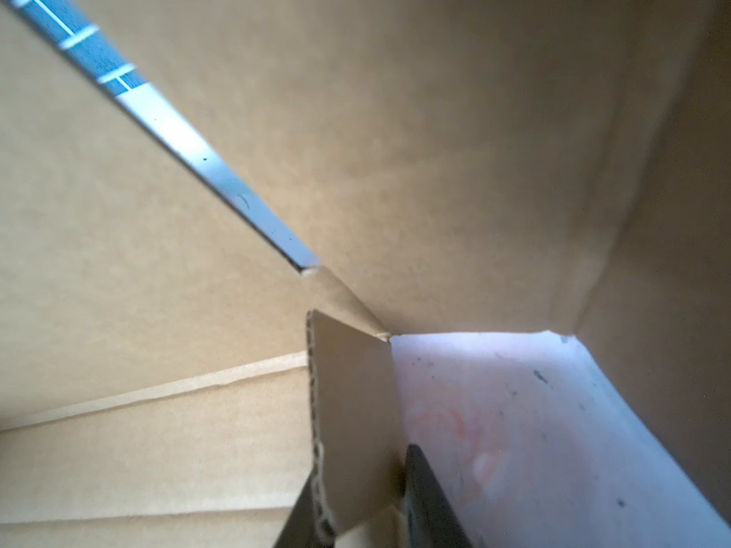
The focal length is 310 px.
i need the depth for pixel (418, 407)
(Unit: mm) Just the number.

107

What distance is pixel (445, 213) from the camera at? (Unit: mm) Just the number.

58

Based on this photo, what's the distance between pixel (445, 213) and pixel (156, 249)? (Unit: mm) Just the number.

59

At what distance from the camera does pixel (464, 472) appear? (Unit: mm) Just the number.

94

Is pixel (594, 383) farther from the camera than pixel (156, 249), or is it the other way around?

pixel (594, 383)

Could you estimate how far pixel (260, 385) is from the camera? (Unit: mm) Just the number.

125

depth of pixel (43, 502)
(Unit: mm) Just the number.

145

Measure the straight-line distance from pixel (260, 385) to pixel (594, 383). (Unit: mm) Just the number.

117

